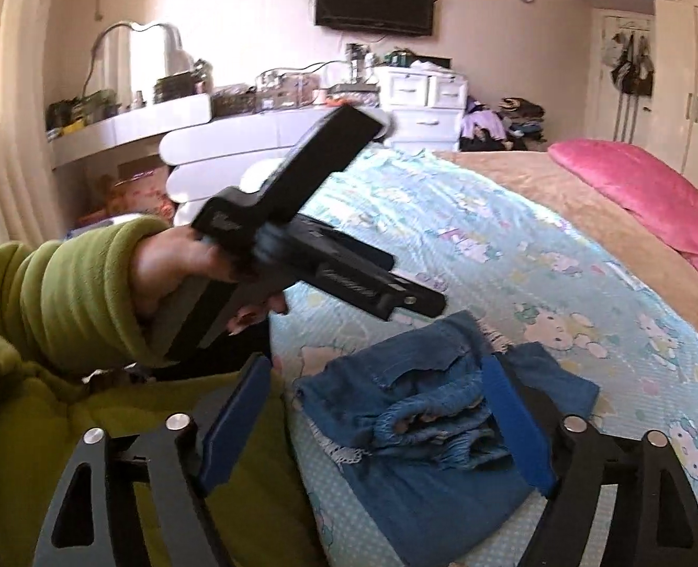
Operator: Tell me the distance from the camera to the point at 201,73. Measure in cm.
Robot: ~138.7cm.
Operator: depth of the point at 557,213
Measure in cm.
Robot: ~65.2cm.
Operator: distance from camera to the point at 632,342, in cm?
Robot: ~30.6cm.
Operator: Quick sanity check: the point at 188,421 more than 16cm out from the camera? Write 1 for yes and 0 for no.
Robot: 0
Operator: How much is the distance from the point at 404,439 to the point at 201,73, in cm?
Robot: ~195.1cm.
